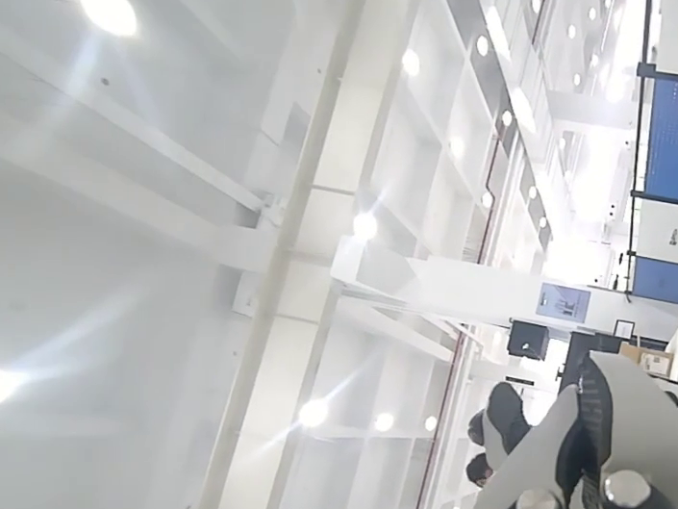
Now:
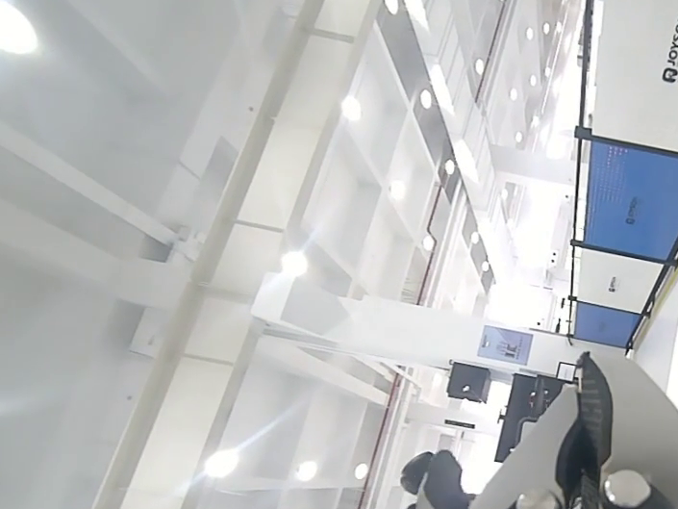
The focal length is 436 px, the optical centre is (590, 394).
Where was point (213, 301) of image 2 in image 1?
[297, 264]
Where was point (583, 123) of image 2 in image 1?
[646, 59]
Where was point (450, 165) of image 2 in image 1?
[507, 116]
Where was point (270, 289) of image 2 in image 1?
[346, 251]
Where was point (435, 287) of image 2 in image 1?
[494, 245]
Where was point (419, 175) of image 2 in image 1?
[477, 129]
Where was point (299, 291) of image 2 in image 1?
[371, 252]
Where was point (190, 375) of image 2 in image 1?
[283, 333]
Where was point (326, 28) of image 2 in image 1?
out of view
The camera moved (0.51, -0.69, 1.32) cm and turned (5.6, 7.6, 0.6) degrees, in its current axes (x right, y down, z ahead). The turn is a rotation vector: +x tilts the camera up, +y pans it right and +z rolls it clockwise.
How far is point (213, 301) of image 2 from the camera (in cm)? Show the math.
Match in image 1: (297, 264)
Lens distortion: too large to triangulate
Depth by eye: about 488.6 cm
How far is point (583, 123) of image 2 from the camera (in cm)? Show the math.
Match in image 1: (646, 59)
Lens distortion: small
Corrected for the turn = (646, 59) rotated by (-5.6, -7.6, -0.6) degrees = (583, 124)
Shift in y = 124 - 123 = 1 px, too small to triangulate
Depth by eye: about 269.8 cm
